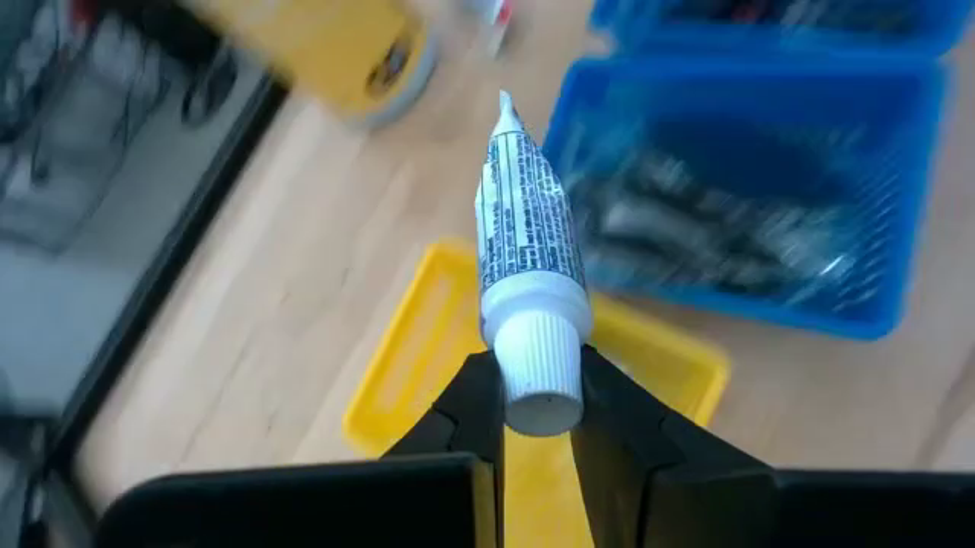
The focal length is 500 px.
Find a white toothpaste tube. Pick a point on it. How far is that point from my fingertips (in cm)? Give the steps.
Where the fingertips would meet: pixel (537, 365), depth ≈ 11.0 cm
White toothpaste tube: pixel (537, 312), depth ≈ 9.6 cm
Forward = object depth - fingertip depth = 9.6 - 11.0 = -1.4 cm
Right of the fingertips ≈ -0.1 cm
Down from the fingertips ≈ -1.3 cm
Total distance = sqrt(forward^2 + right^2 + down^2) = sqrt((-1.4)^2 + (-0.1)^2 + (-1.3)^2) = 1.9 cm
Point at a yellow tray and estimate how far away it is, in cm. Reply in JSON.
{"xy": [678, 367], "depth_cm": 20.7}
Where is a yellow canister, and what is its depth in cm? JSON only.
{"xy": [351, 47], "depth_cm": 31.3}
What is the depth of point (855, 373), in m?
0.216
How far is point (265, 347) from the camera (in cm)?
36.5
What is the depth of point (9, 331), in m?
2.315
